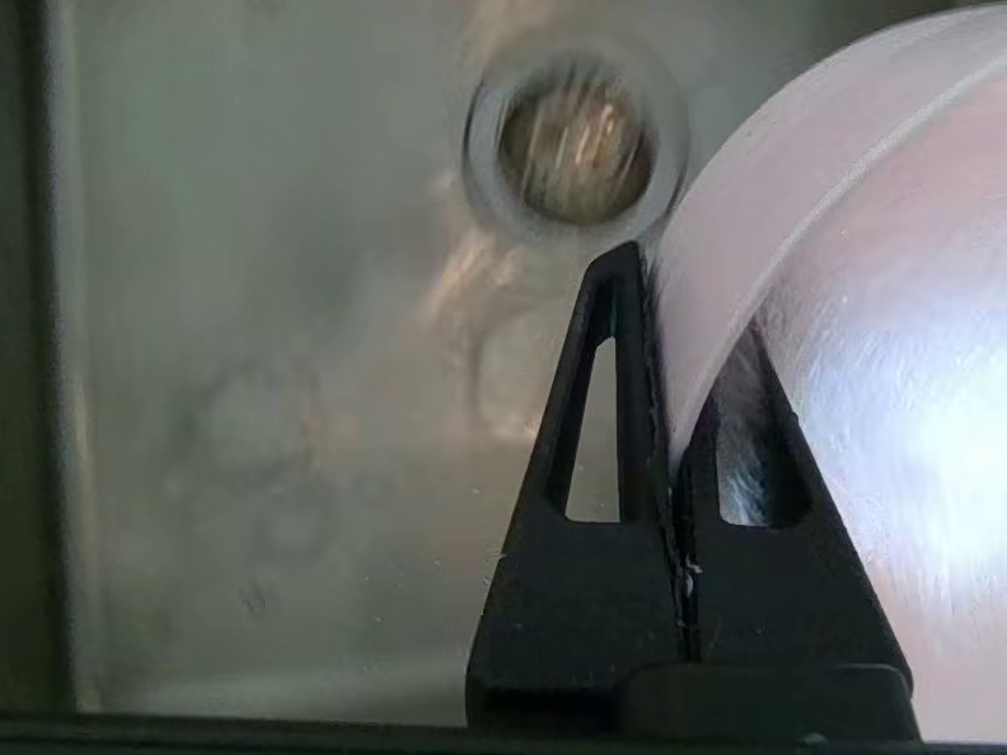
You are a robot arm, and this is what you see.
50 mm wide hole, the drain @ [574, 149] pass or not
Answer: no
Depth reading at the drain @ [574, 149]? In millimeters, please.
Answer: ~443 mm
